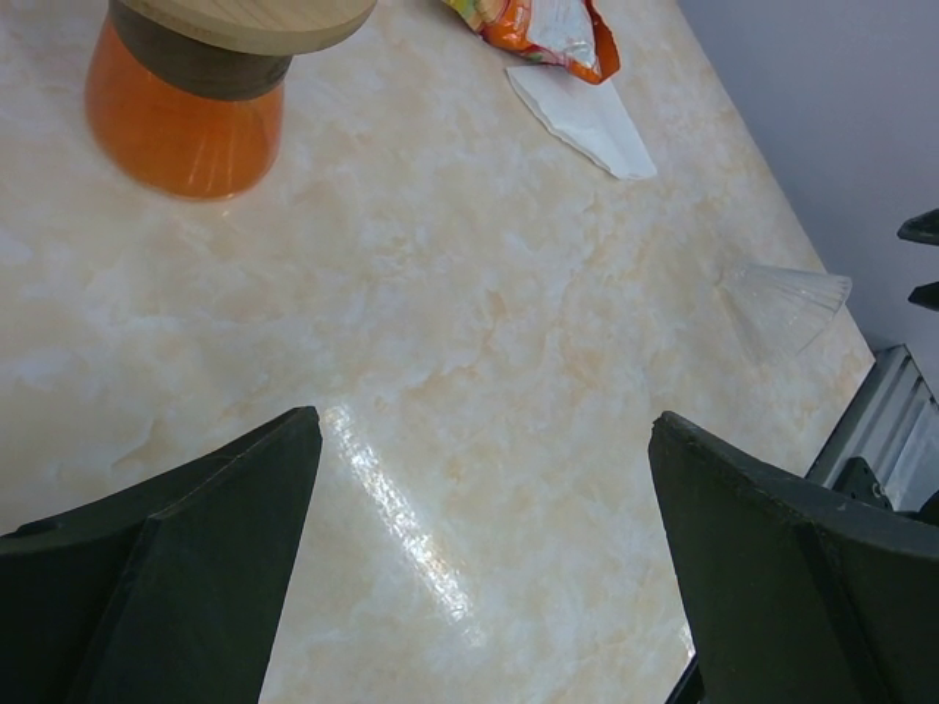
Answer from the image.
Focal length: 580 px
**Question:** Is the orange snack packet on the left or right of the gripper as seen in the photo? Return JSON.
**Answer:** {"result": "right"}

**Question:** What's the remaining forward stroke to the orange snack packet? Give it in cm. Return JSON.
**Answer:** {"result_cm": 38.8}

